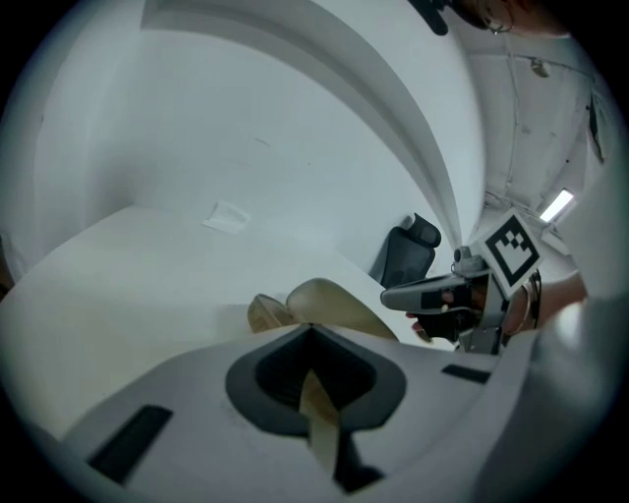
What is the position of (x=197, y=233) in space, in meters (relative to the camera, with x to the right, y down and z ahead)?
(-0.288, -0.044, 0.309)

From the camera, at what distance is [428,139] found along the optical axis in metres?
0.529

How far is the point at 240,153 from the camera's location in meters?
0.363

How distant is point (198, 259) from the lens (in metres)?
0.233

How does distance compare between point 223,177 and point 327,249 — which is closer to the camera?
point 223,177

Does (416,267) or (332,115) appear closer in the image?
(332,115)

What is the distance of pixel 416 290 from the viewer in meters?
0.154

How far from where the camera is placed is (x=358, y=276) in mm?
499

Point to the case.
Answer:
(329, 300)

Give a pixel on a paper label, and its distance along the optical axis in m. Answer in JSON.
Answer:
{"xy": [226, 217], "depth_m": 0.426}

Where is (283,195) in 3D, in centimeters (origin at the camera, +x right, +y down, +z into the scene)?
(-10.5, -19.4, 48.7)

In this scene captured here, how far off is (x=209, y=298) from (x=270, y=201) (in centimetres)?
37.8

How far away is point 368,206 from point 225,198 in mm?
621

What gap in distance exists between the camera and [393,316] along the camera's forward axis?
338 millimetres

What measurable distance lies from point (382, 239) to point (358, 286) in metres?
0.584

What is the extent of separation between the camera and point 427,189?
906mm

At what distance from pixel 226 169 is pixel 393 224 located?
927 millimetres

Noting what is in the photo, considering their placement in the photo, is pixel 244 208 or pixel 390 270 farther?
pixel 390 270

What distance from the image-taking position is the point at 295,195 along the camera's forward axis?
50.8 cm
